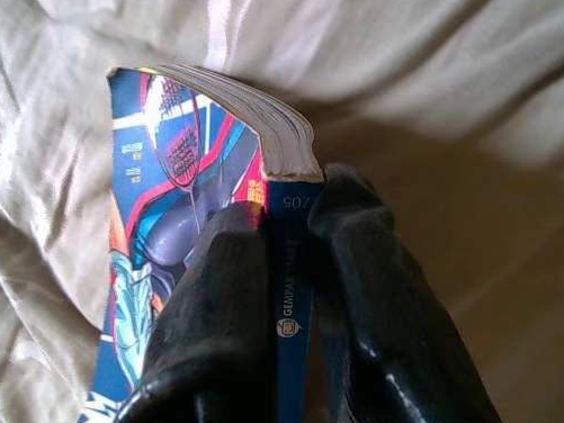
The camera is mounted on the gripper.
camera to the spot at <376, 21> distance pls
15.3 cm
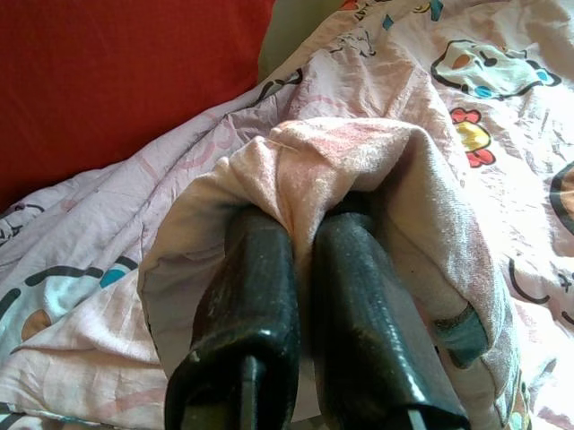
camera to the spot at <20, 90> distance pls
33.2 cm
